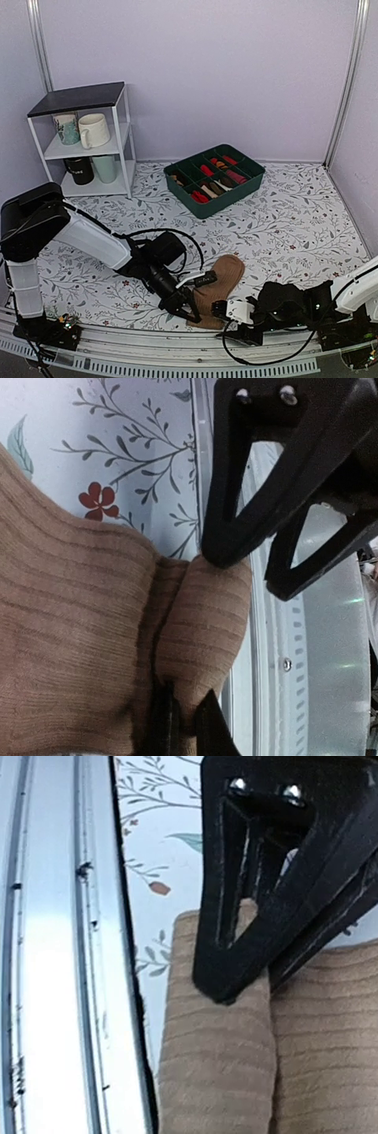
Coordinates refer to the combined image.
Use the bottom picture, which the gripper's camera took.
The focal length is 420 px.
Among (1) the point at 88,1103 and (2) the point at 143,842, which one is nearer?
(1) the point at 88,1103

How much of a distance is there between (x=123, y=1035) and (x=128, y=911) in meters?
0.051

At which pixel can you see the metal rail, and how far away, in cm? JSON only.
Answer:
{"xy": [53, 963], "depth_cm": 14.7}

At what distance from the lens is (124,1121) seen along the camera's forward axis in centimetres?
12.4

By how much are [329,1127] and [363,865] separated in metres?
0.081

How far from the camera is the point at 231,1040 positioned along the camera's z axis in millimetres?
110

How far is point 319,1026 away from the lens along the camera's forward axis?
136mm

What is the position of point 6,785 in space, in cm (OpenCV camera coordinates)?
(-9.2, -8.3, 19.0)

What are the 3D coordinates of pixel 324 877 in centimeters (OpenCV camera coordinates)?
(3.4, -1.7, 10.0)

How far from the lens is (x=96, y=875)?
0.548ft

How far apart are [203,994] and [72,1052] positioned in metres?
0.049

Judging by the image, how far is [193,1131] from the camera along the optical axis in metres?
0.100

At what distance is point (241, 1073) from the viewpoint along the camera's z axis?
106 mm

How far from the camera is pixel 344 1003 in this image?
0.459 feet

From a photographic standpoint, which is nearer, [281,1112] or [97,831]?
[281,1112]

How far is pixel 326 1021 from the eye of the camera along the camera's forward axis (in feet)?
0.448

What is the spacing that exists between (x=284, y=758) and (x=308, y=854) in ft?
0.097

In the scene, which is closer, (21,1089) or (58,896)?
(21,1089)
